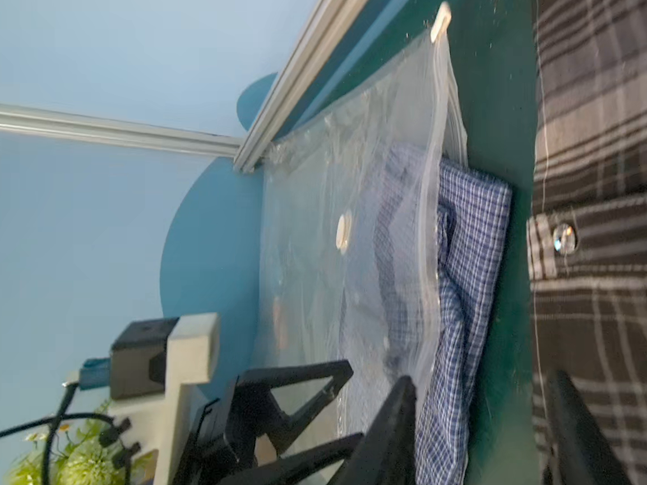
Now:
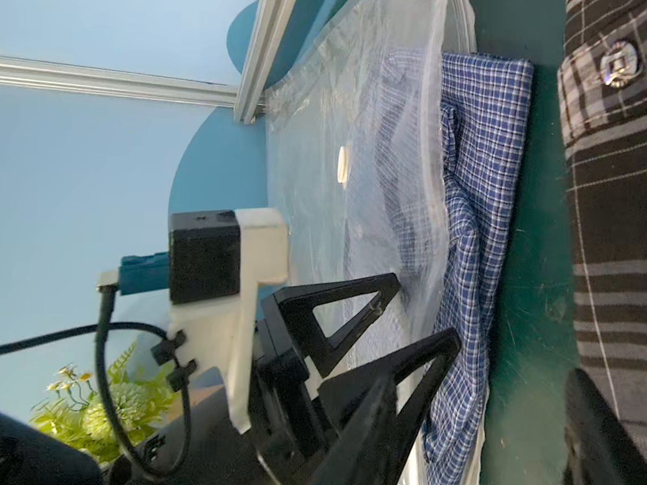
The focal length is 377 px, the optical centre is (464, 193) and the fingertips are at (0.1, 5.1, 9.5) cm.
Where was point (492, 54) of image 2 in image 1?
[480, 172]
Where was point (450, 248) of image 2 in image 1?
[440, 332]
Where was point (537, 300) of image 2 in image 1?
[510, 382]
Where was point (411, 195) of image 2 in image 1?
[406, 277]
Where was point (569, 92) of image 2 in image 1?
[533, 243]
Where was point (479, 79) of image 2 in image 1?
[469, 194]
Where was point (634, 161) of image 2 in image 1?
[573, 307]
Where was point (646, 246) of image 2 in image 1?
[579, 369]
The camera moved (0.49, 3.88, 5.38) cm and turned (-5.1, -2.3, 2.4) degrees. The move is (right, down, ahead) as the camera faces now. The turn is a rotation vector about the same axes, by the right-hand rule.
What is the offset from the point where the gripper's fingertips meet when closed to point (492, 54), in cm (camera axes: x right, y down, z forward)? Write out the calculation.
Same point in image 1: (480, 172)
Lens distortion: small, but non-square pixels can throw off triangulation
Depth by eye ≈ 23.4 cm
Right of the camera ≈ 1.7 cm
Down from the camera ≈ -8.1 cm
Offset = (right, down, depth) - fingertips = (1.7, -8.1, 23.4) - (0.1, 5.1, 9.5) = (1.6, -13.2, 13.9) cm
Is that point where the fingertips would close? no
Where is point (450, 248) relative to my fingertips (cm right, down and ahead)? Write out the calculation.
Same point in image 1: (440, 332)
Lens distortion: small, but non-square pixels can throw off triangulation
Depth by eye ≈ 23.0 cm
Right of the camera ≈ -0.9 cm
Down from the camera ≈ 3.1 cm
Offset = (right, down, depth) - fingertips = (-0.9, 3.1, 23.0) - (0.1, 5.1, 9.5) = (-1.0, -2.0, 13.5) cm
Is that point where the fingertips would close? no
